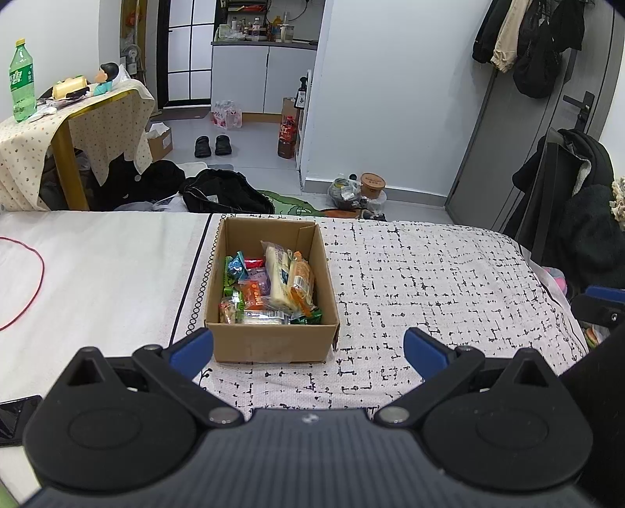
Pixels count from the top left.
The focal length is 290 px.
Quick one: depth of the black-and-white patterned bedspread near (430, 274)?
21.5 in
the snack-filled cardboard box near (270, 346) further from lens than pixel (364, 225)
nope
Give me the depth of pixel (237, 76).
82.8 in
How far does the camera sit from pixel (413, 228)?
25.6 in
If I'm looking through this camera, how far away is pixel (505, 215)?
46.8 in
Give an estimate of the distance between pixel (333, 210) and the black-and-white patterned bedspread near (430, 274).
38.8 in
